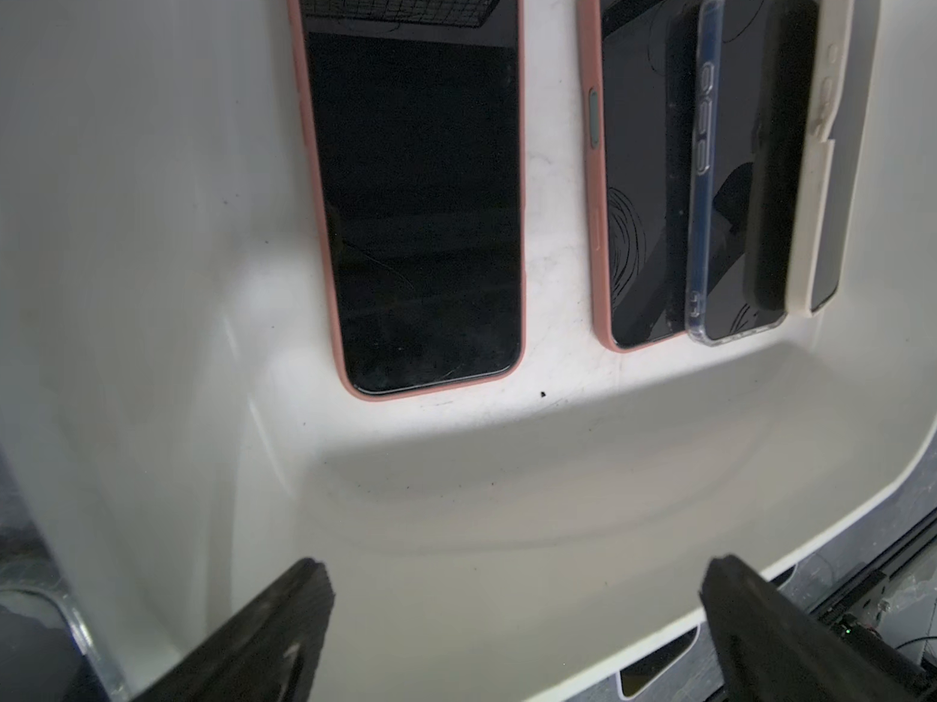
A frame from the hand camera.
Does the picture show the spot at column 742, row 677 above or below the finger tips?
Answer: In the picture, the spot at column 742, row 677 is below the finger tips.
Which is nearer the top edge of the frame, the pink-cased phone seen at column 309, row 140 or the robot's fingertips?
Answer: The pink-cased phone seen at column 309, row 140 is nearer the top of the frame than the robot's fingertips.
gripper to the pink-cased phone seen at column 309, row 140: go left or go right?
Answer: Easy: left.
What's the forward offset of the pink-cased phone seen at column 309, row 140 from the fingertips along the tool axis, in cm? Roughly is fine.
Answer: 8 cm along the approach axis.
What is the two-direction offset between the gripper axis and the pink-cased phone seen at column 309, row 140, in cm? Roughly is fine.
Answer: To line the gripper up with the pink-cased phone seen at column 309, row 140 in its own frame, it should move 6 cm left and 8 cm up.
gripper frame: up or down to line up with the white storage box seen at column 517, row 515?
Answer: In the gripper's frame, pointing straight at the white storage box seen at column 517, row 515 requires the gripper to move down.
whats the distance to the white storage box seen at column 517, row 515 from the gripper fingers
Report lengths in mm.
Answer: Around 85 mm to the white storage box seen at column 517, row 515.
